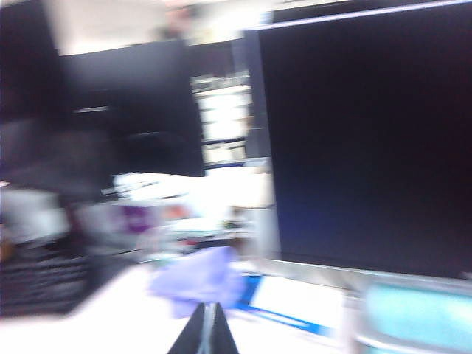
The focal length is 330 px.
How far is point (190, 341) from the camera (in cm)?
7.9
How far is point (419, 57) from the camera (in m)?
0.352
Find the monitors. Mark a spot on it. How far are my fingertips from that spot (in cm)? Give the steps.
Where the fingertips would meet: at (208, 306), depth ≈ 9.6 cm
Monitors: at (369, 141), depth ≈ 39.5 cm
Ahead = object depth - fingertip depth = 39.5 - 9.6 = 29.9 cm
Right of the fingertips ≈ 16.0 cm
Down from the fingertips ≈ -7.8 cm
Distance = √(ahead² + right² + down²) = √(29.9² + 16.0² + (-7.8)²) = 34.8 cm
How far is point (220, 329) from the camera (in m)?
0.084
